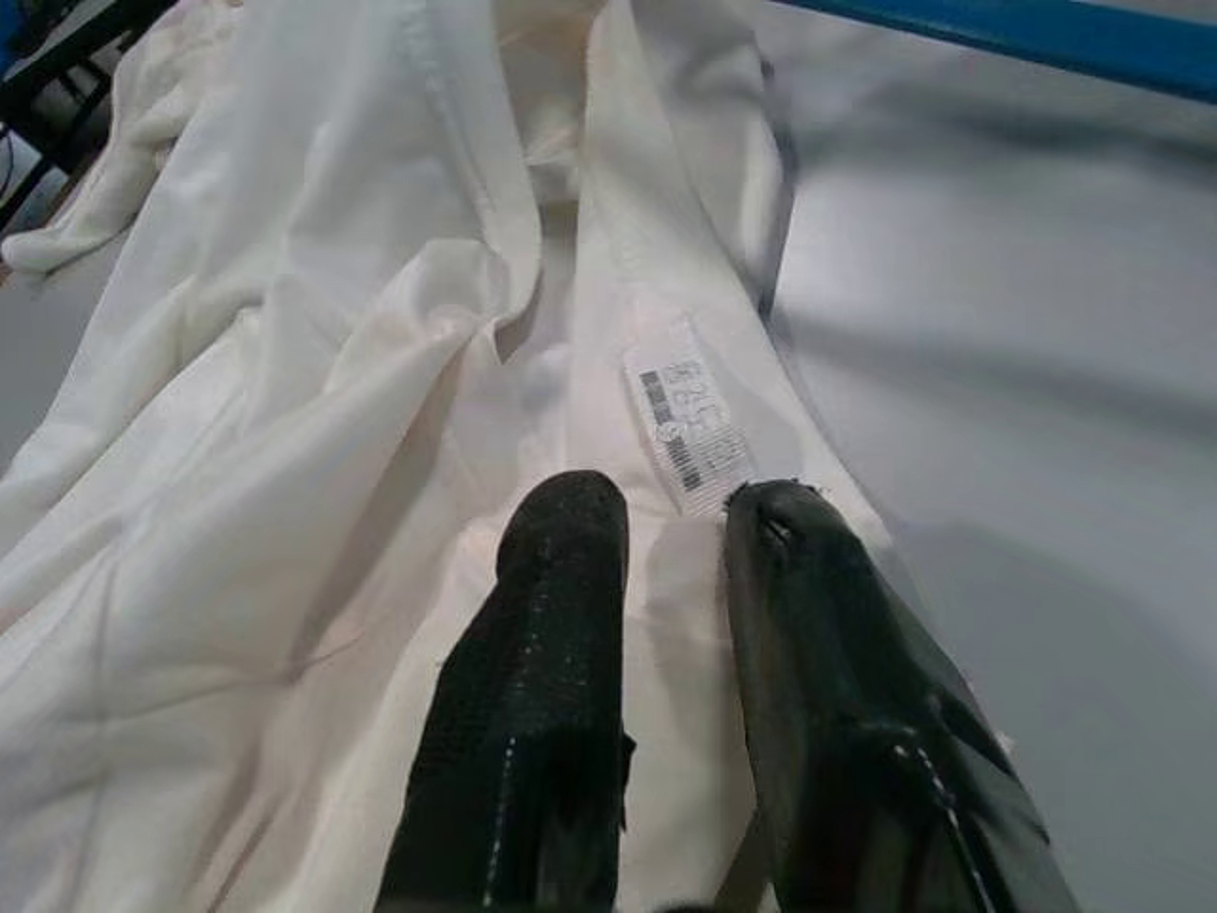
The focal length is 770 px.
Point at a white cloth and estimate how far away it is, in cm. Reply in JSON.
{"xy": [394, 267], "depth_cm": 17.3}
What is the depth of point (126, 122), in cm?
36.6
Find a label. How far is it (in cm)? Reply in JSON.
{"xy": [698, 451], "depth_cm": 12.4}
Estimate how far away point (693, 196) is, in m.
0.15
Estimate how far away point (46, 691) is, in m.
0.10
